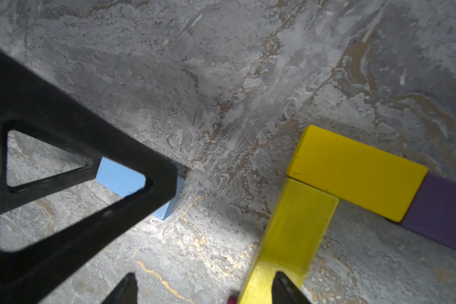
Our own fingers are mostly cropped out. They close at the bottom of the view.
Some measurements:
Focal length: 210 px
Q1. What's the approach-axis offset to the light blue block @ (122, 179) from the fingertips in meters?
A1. Roughly 0.064 m

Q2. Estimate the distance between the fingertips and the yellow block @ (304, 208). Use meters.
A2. Roughly 0.069 m

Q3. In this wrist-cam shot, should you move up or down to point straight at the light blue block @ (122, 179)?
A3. Up

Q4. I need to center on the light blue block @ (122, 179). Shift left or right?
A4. Left

